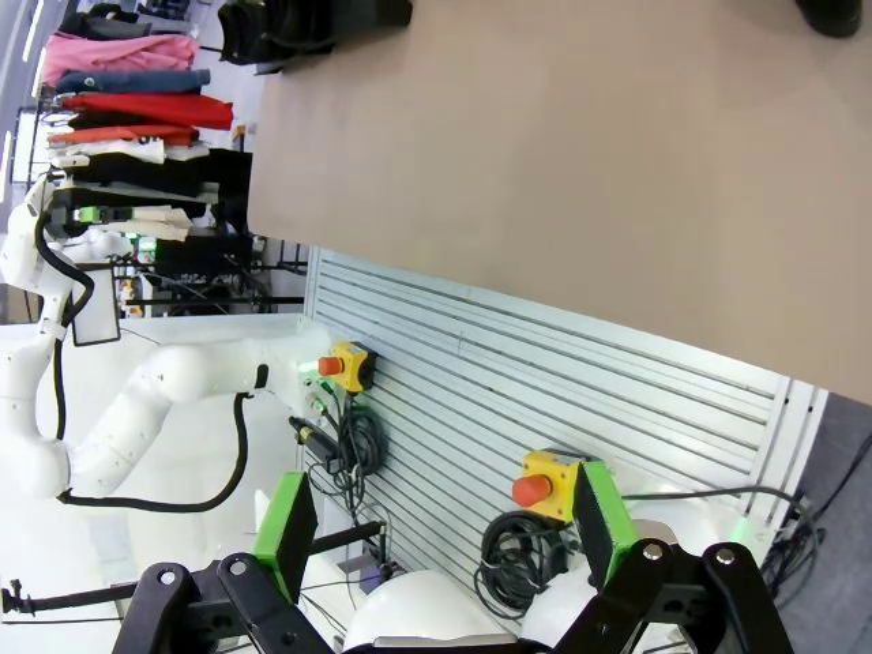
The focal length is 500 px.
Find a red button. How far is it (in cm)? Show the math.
Location: (532, 489)
Opposite edges: (513, 498), (547, 481)
Span in pixels = sqrt((547 - 513)**2 + (498 - 481)**2) = 38 px
Actual span ~ 4.8 cm
Depth = focal length * actual span / span in pixels = 500 * 4.8 / 38 = 63.2 cm
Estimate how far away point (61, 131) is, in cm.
146.9
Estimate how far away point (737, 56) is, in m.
0.328
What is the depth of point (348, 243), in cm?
77.0
